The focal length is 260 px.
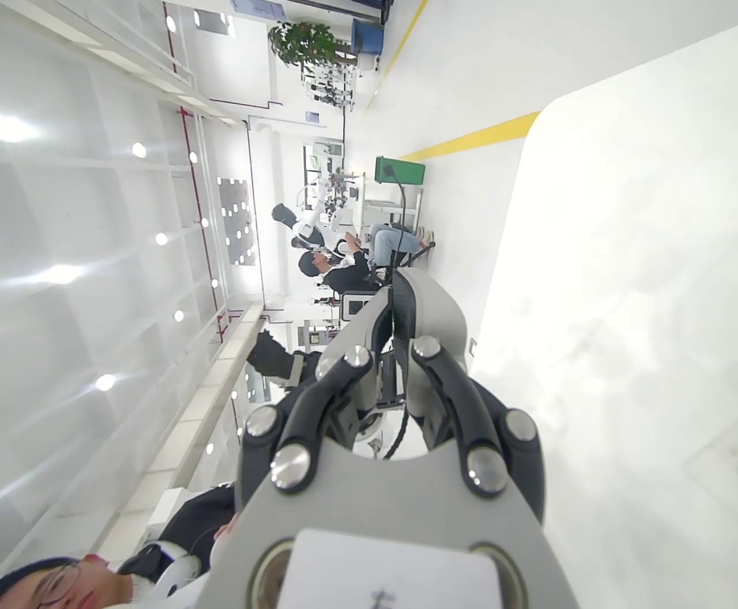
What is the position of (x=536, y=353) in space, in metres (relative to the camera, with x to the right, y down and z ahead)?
(0.203, 0.096, 0.356)

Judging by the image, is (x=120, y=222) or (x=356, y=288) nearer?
(x=356, y=288)

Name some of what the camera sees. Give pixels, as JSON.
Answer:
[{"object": "zip tie", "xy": [399, 230]}]

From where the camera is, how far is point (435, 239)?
2.31 metres

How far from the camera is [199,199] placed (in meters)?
6.07

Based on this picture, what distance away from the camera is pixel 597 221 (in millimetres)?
283

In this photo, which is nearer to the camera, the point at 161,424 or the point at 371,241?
the point at 371,241

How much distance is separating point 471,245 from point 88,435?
5460 mm

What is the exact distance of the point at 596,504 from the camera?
0.28 metres

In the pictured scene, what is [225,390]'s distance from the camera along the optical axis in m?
5.19

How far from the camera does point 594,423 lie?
0.914 ft

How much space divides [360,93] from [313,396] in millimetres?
6673

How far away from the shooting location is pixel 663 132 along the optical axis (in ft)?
0.75

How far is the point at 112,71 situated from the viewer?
4.31m

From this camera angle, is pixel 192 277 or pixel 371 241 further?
pixel 192 277

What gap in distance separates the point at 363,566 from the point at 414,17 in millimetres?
4138

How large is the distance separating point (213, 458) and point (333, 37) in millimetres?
7873

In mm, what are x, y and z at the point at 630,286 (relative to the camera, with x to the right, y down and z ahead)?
(233, 2, 250)
